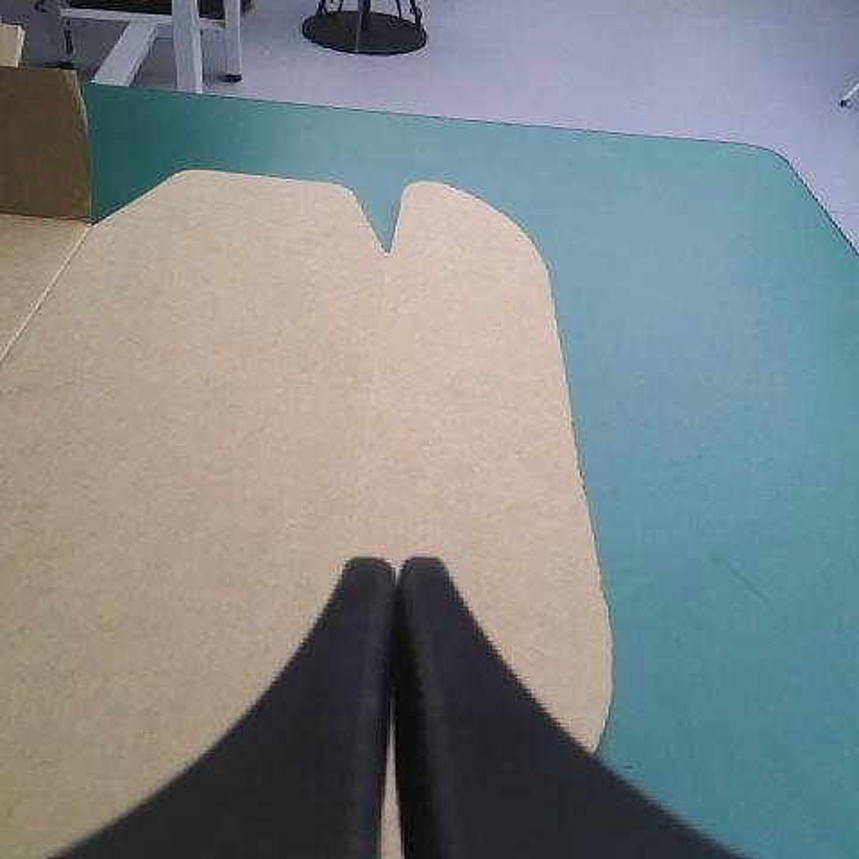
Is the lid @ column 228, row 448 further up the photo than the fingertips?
Yes.

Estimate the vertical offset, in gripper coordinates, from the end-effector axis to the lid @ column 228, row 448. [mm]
Shift 88 mm down.

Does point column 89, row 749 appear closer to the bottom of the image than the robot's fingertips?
Yes.

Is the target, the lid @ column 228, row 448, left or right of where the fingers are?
left

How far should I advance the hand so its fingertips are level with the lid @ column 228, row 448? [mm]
I'd say 249 mm.

